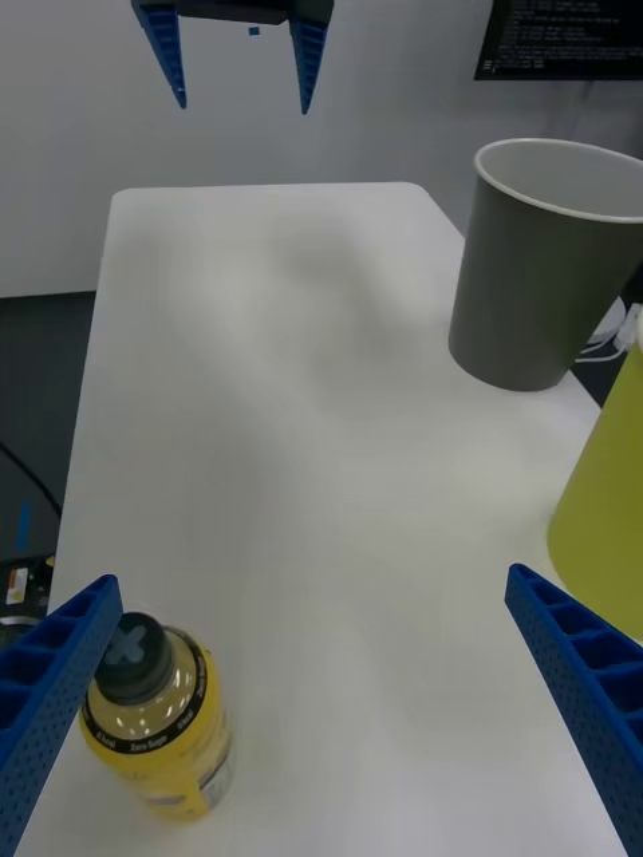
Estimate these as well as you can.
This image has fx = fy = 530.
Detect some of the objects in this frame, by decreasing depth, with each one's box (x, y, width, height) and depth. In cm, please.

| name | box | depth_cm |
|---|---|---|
| gray cup | [449, 139, 194, 252] | 48.2 |
| yellow bottle | [548, 320, 95, 319] | 40.8 |
| yellow bottle | [79, 612, 153, 209] | 21.6 |

